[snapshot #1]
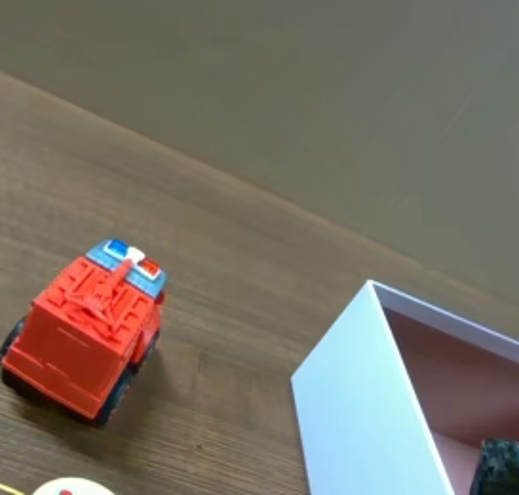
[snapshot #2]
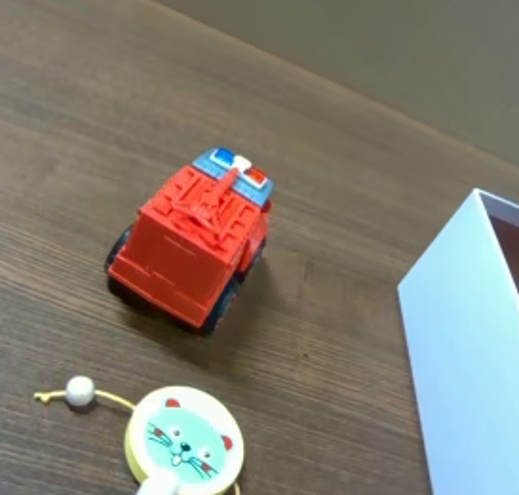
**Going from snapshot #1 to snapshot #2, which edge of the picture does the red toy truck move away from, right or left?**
Left.

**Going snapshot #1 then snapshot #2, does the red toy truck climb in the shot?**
Yes.

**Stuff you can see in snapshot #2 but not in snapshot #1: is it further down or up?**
Down.

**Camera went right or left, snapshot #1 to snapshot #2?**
Left.

